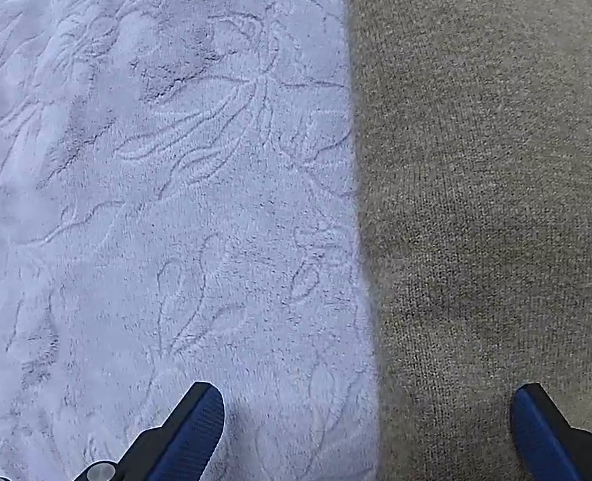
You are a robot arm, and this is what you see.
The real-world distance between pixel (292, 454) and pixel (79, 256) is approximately 4.3in.
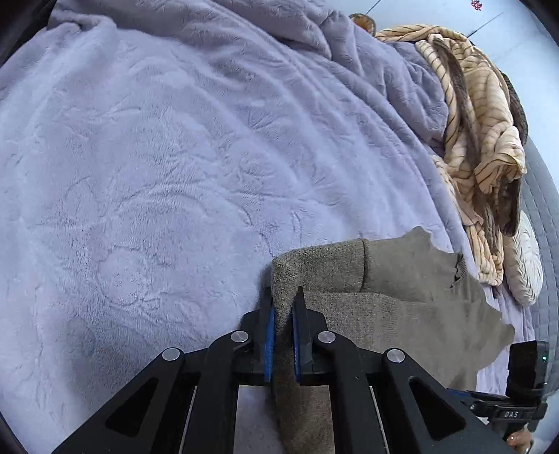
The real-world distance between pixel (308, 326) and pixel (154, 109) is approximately 5.7in.
